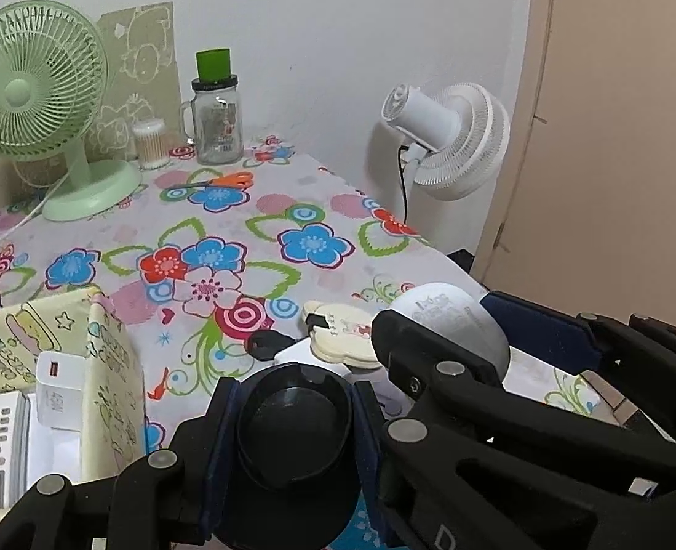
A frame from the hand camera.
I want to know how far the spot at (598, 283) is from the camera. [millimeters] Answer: Roughly 1028 millimeters.
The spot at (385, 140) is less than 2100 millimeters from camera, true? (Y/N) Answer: Y
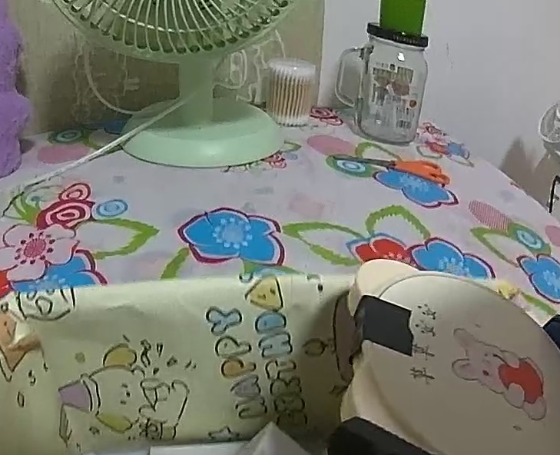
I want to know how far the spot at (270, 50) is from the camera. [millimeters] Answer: Roughly 602 millimeters.
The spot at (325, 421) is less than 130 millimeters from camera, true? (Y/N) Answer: N
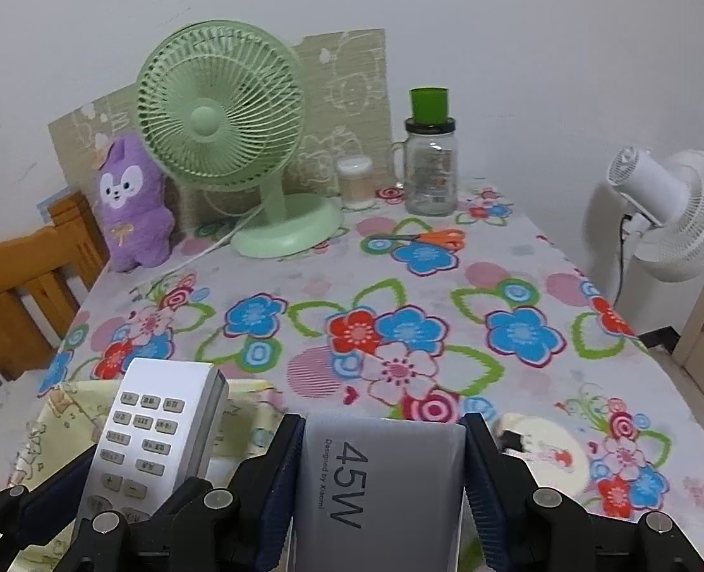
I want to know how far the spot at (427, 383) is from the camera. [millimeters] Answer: Roughly 323 millimeters.
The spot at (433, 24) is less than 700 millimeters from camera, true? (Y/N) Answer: Y
